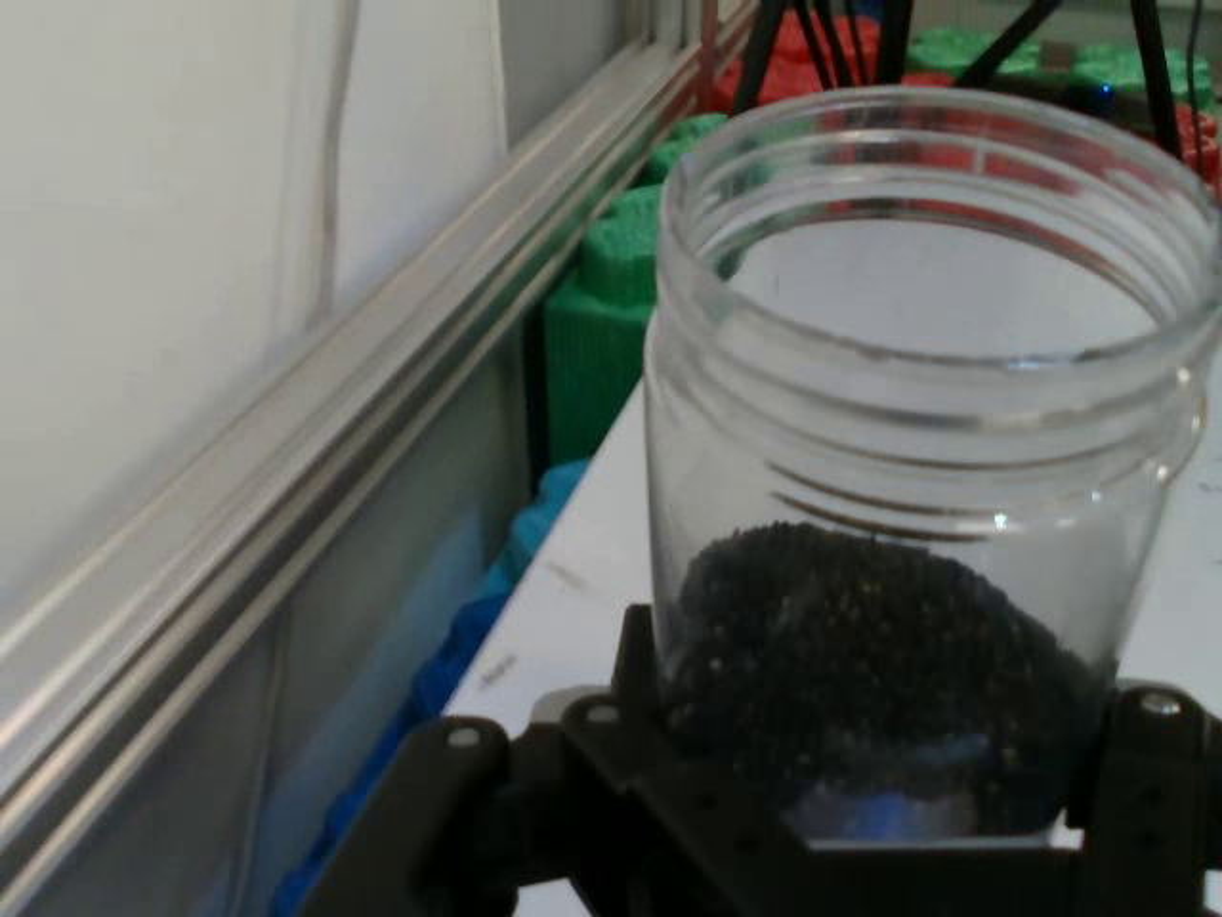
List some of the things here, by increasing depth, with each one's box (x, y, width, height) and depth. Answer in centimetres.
1. green toy block: [580, 187, 81, 117]; 78.9 cm
2. green toy block: [544, 275, 109, 187]; 81.3 cm
3. green toy block: [642, 113, 85, 72]; 95.3 cm
4. red toy block: [710, 57, 111, 58]; 105.1 cm
5. red toy block: [773, 10, 107, 74]; 110.4 cm
6. green toy block: [1073, 44, 143, 67]; 110.5 cm
7. green toy block: [907, 27, 134, 49]; 111.6 cm

